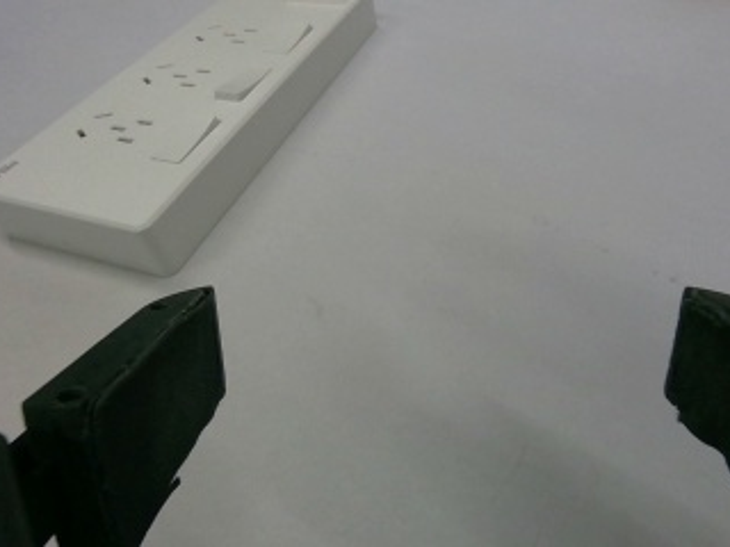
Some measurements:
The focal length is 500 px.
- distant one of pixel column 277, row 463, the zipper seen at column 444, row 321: Not in this picture
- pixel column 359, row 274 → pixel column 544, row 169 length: 0.091 m
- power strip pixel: column 183, row 119
